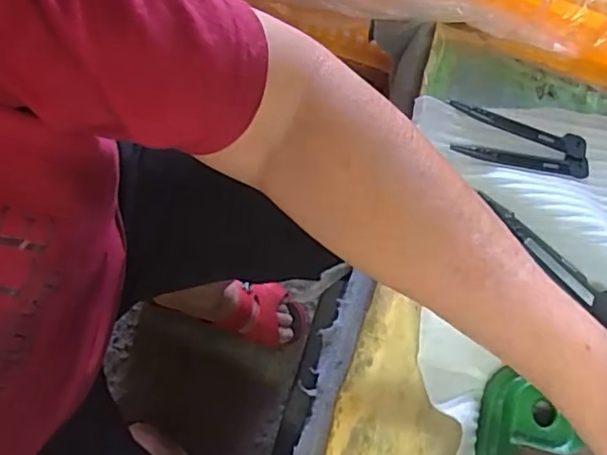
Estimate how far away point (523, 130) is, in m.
0.40
